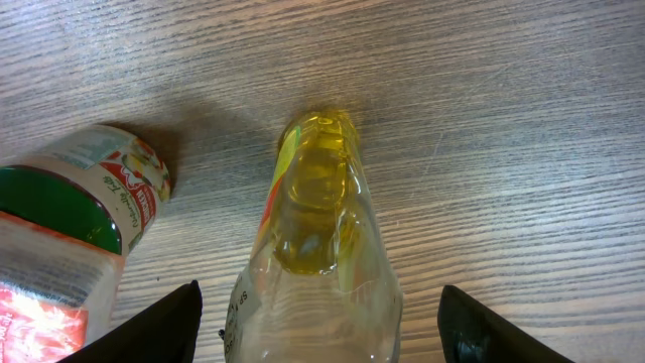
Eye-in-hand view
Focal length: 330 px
> Work out how far pixel column 59, row 41 is from pixel column 301, row 37. In m, please.
around 0.126 m
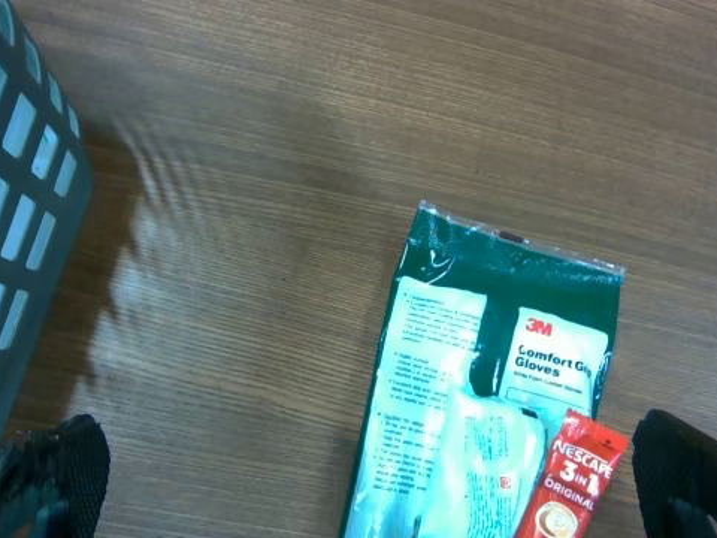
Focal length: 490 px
> Work out how far pixel column 372, row 175 is from pixel column 672, row 127. In m, please.
around 0.222 m
